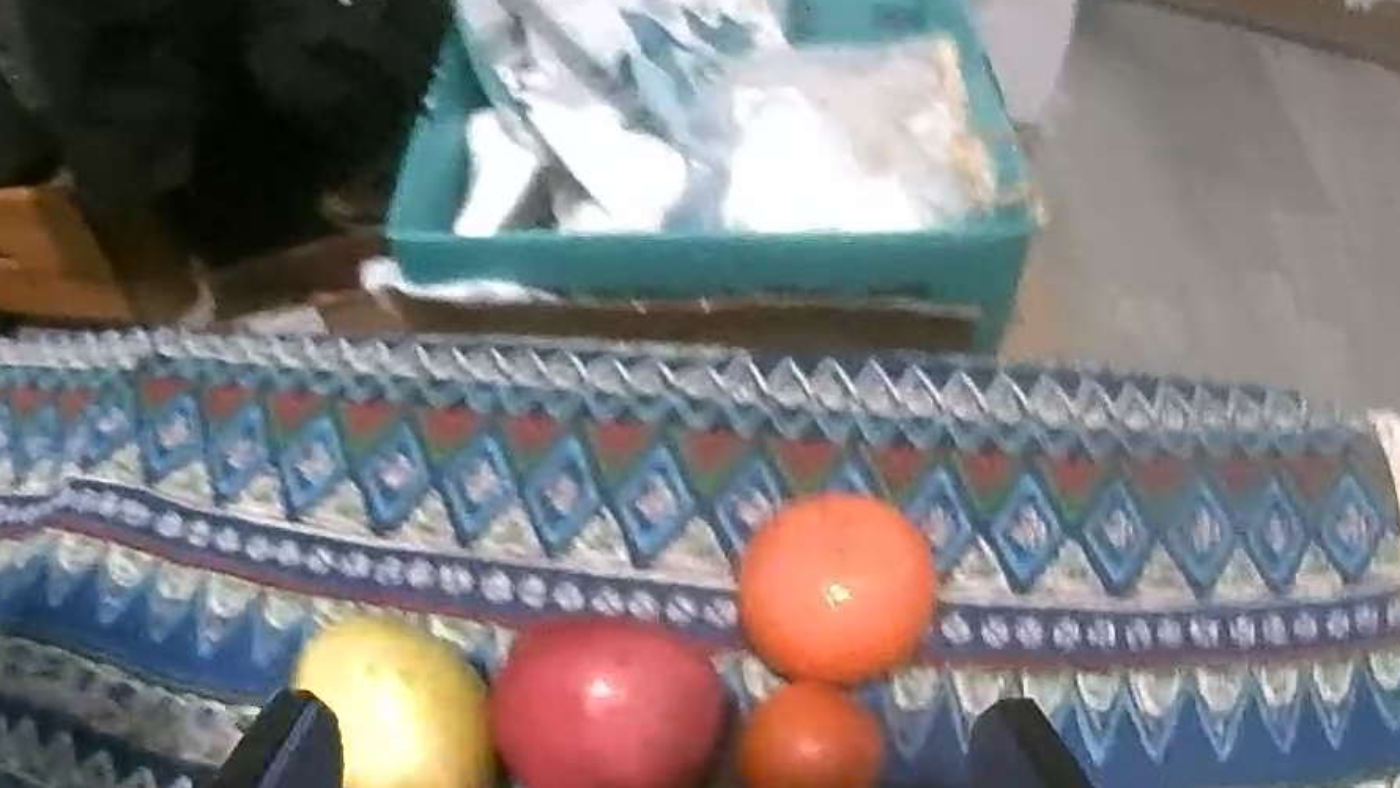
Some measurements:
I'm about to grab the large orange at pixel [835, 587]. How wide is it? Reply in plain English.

From the image, the width of the large orange at pixel [835, 587] is estimated at 6.3 cm.

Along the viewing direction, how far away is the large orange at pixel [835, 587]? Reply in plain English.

The distance between the lens and the large orange at pixel [835, 587] is 29.7 cm.

